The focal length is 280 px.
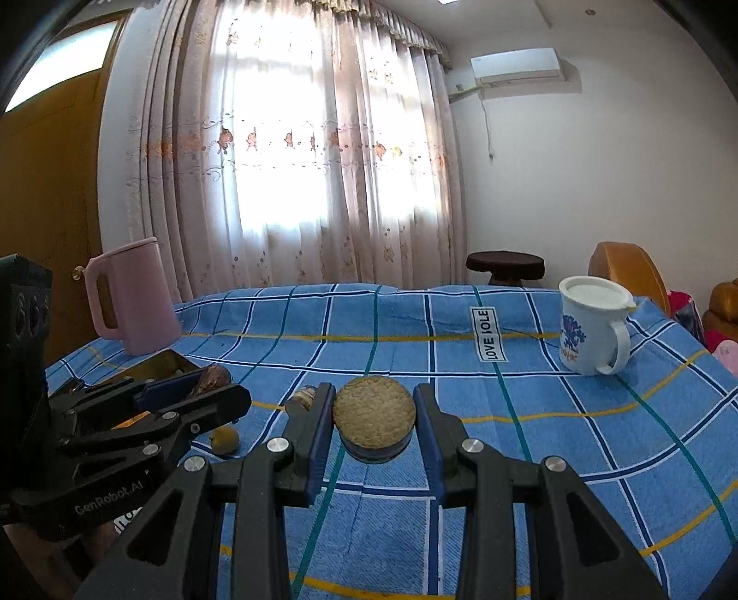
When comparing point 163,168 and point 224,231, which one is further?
point 224,231

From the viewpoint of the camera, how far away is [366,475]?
0.620ft

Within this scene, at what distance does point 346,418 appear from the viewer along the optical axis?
0.11 meters

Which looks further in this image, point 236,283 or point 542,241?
point 542,241

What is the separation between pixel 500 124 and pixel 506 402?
257.6 cm

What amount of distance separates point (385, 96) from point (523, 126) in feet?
3.96

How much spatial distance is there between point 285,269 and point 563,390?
1282 millimetres

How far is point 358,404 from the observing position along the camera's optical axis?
0.361 feet

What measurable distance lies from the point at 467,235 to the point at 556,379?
2.41 metres

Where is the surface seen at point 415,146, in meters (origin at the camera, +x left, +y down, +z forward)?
(-0.321, -1.268, 1.809)

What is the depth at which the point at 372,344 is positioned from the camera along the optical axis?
38.8 centimetres

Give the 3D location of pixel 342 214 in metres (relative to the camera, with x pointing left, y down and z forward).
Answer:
(0.156, -0.545, 1.423)

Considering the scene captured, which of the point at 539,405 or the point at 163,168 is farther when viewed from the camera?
the point at 163,168

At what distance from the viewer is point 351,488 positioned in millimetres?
178

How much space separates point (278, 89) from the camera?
101.7 centimetres

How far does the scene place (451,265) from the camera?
2313mm

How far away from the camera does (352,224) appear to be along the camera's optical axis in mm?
1489

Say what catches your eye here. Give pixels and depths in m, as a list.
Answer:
- halved fruit (375, 418): 0.105 m
